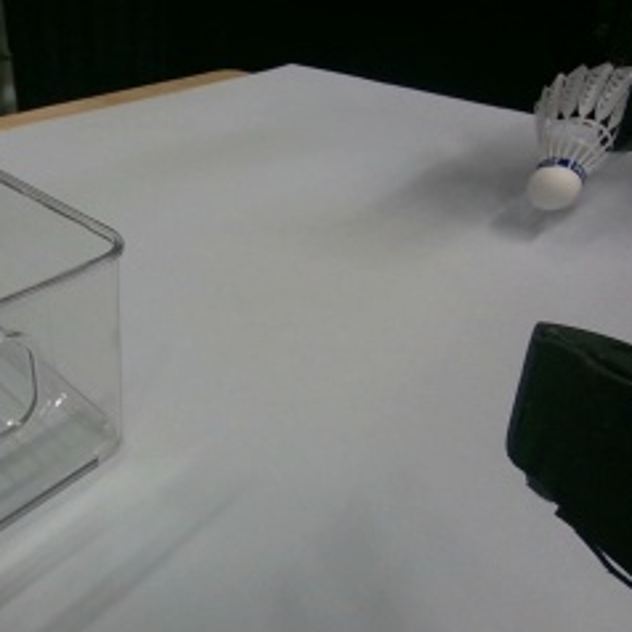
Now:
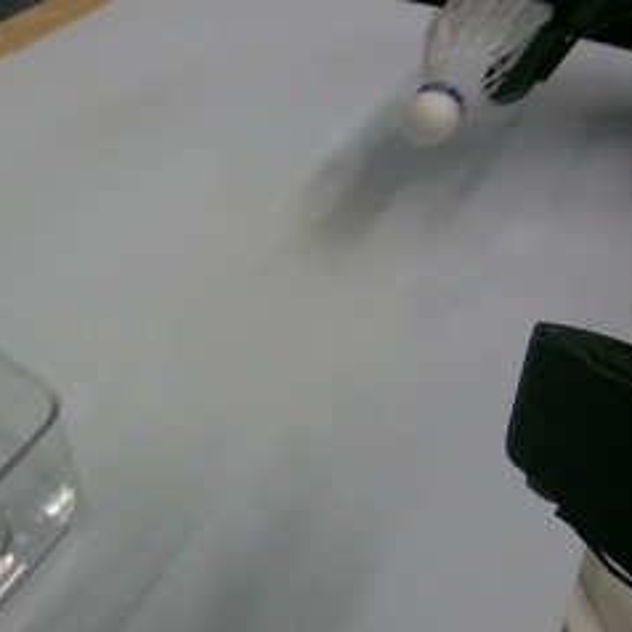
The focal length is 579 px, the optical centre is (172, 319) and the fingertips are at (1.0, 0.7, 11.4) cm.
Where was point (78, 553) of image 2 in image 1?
[105, 490]
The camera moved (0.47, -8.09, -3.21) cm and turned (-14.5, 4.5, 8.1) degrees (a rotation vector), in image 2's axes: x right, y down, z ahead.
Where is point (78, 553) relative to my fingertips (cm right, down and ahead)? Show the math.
Match in image 1: (105, 490)
Lens distortion: small
With the camera's turn undone = (105, 490) rotated by (14.5, -4.5, -8.1) degrees = (76, 351)
Shift in y = 351 − 553 = -202 px
Pixels from centre = 351 − 319 = 32 px
Depth = (focal length × move down − pixels from centre × move ahead) / shift = (579 × (-8.09) − 32 × (-3.21)) / (-202) = (-4684.11 − (-102.72)) / (-202) = -4581.39 / (-202) = 22.7 cm
Right of the camera = (x − centre x) × depth / focal length = (78 − 172) × 22.7 / 579 = -3.7 cm
Down from the camera = (y − centre y) × depth / focal length = (553 − 319) × 22.7 / 579 = 9.2 cm
From the fingertips = (right, down, depth) − fingertips = (-3.7, 9.2, 22.7) − (1.0, 0.7, 11.4) = (-4.7, 8.5, 11.3) cm
Would closing now pinch that exact spot? no
